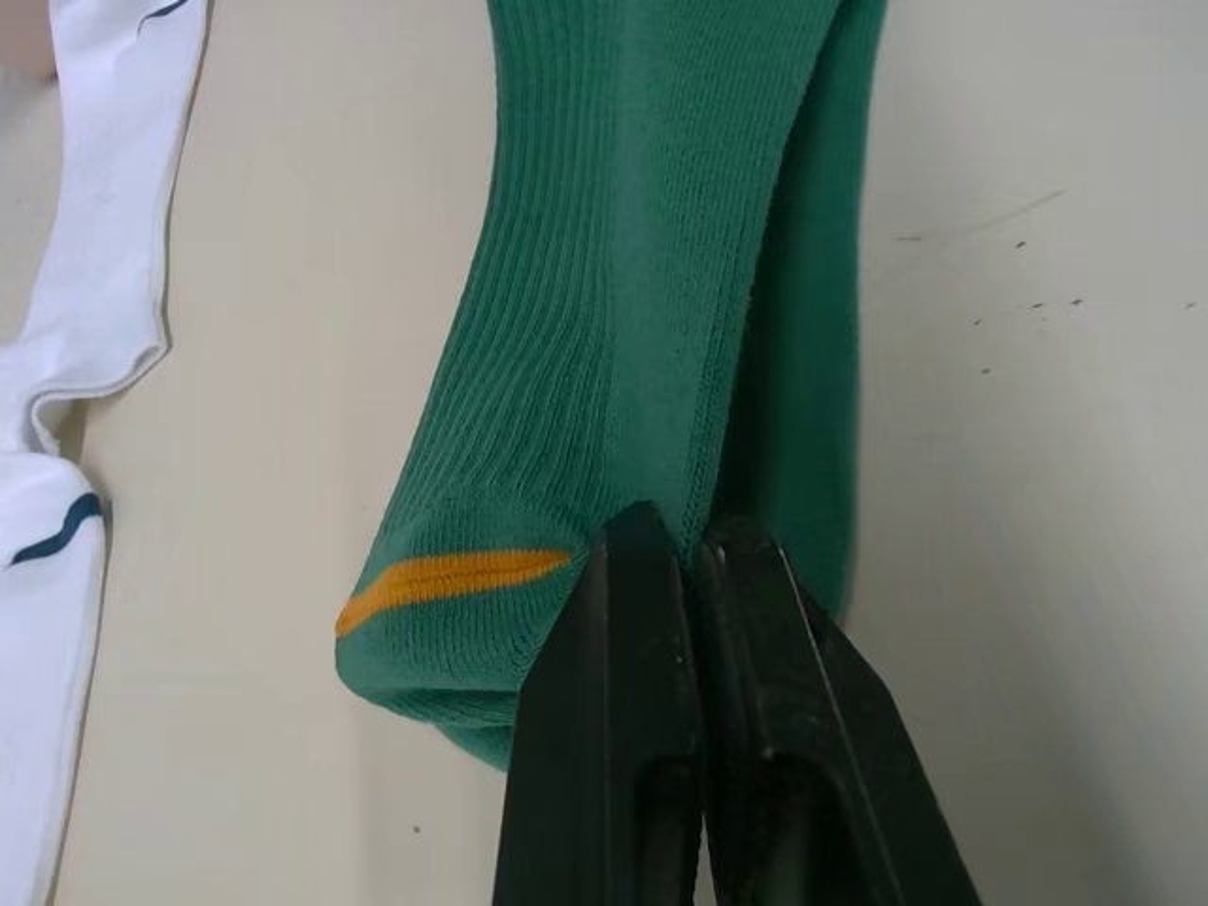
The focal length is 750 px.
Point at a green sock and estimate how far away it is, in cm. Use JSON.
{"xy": [555, 453], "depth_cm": 11.2}
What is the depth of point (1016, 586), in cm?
9.6
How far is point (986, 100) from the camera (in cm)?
11.6
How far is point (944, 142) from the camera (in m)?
0.117
